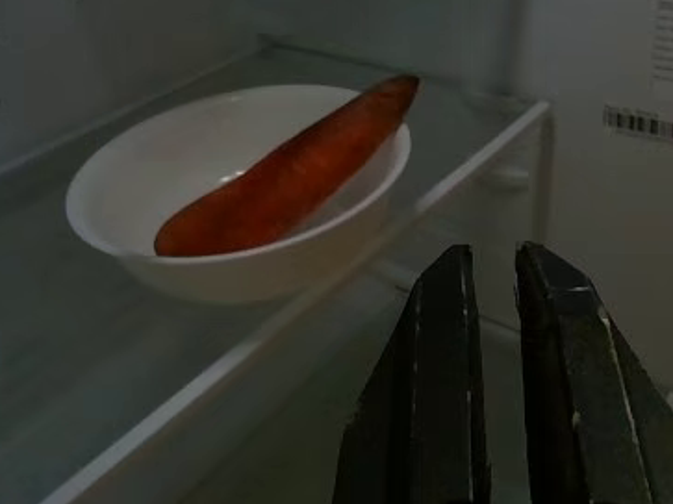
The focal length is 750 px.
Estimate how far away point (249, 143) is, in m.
0.392
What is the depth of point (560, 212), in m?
0.506
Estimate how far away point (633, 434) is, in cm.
7.3
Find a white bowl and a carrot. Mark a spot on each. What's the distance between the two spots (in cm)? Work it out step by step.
White bowl: pixel (171, 160), depth ≈ 37.3 cm
Carrot: pixel (292, 165), depth ≈ 33.1 cm
Offset in the image plane ≈ 6.9 cm
Depth offset = 37.3 - 33.1 = 4.2 cm
Distance = √(offset in the image plane² + depth offset²) = √(6.9² + 4.2²) = 8.1 cm
